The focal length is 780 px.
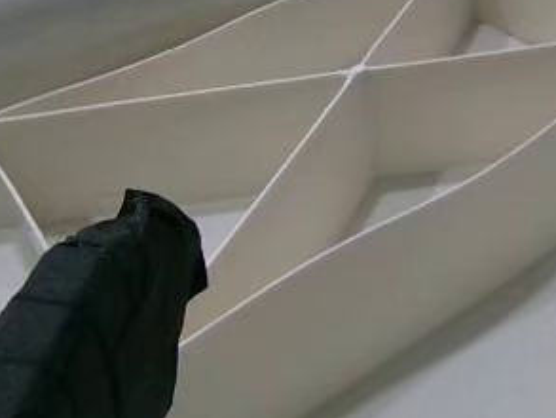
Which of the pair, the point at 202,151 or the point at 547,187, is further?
the point at 202,151

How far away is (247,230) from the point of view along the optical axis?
0.165 m

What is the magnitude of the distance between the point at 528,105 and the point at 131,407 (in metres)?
0.136

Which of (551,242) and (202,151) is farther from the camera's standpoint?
(202,151)

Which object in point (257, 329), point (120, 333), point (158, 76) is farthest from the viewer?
point (158, 76)

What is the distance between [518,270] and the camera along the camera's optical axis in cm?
16.6

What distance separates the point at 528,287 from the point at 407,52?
3.40 inches

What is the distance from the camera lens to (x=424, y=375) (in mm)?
154

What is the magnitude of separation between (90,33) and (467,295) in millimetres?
148

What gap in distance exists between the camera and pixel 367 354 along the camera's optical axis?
0.157m

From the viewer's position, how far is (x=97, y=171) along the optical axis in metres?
0.207

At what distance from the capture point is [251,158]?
7.97 inches

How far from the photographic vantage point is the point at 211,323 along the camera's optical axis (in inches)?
5.68

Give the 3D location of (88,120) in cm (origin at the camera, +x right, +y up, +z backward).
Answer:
(-4.8, 2.3, -20.4)

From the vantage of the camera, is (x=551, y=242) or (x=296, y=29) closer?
(x=551, y=242)

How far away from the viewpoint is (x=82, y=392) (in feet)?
0.242

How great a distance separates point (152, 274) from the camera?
3.57 inches

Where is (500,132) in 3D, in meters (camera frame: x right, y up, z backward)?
(0.057, 0.020, -0.191)

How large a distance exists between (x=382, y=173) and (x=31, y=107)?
9.2 cm

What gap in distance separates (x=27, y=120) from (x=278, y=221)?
0.248ft

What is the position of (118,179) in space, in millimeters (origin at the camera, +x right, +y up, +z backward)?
(-40, 8, -207)

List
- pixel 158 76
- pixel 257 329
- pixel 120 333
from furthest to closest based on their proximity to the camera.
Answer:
1. pixel 158 76
2. pixel 257 329
3. pixel 120 333
